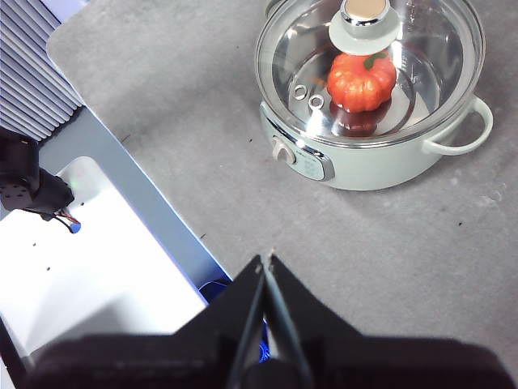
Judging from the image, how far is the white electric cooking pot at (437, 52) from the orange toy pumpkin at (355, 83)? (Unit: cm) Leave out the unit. 10.6
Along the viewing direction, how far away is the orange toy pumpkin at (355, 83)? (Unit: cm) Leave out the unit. 42.4
